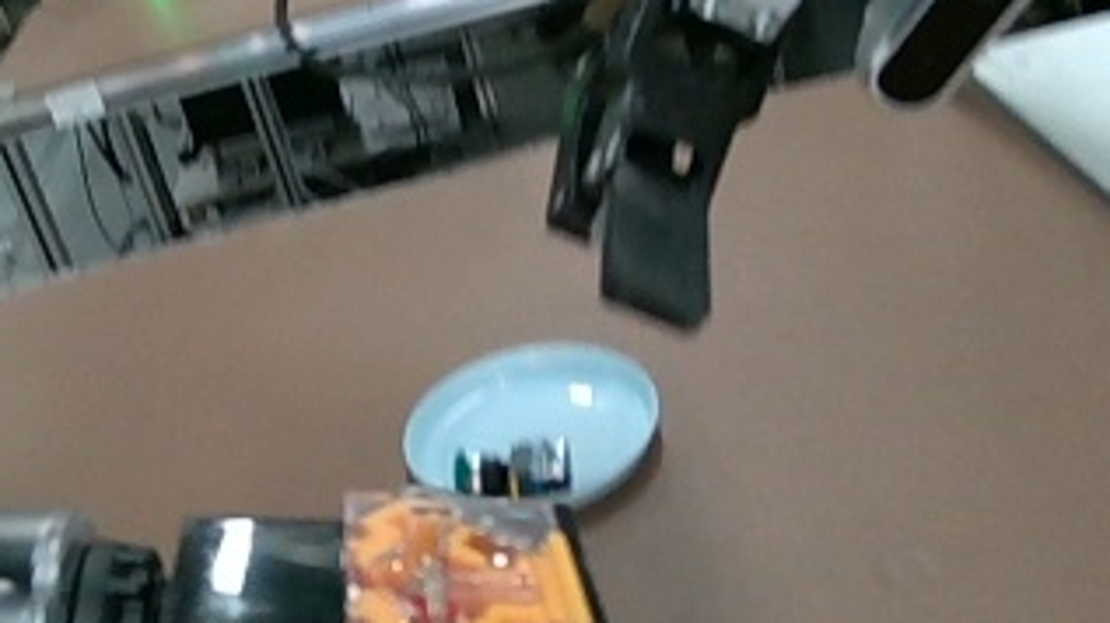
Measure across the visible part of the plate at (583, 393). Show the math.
True size ~ 17.9 cm
Edge pixels: (418, 404), (654, 434)
Size in the image = sqrt((654 - 418)**2 + (434 - 404)**2) = 238 px
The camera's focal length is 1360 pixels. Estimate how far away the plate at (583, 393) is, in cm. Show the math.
Depth = focal length * true size / size in the image = 1360 * 17.9 / 238 = 102.3 cm
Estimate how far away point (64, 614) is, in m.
0.128
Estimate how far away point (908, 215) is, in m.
1.104
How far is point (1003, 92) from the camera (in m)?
1.233
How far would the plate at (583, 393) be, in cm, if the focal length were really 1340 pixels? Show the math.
Depth = focal length * true size / size in the image = 1340 * 17.9 / 238 = 100.8 cm
